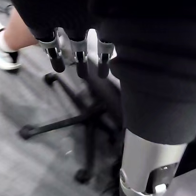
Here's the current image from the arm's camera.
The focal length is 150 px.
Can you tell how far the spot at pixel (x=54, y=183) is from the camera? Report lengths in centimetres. 63.5 centimetres
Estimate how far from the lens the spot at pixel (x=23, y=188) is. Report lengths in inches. 22.2 inches
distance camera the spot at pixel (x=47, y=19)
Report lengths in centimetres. 7.0 centimetres
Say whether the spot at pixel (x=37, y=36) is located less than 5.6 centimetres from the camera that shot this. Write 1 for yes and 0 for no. 0
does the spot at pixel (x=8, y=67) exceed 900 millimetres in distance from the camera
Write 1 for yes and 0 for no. 0
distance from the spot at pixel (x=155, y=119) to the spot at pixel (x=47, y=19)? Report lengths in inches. 2.7 inches
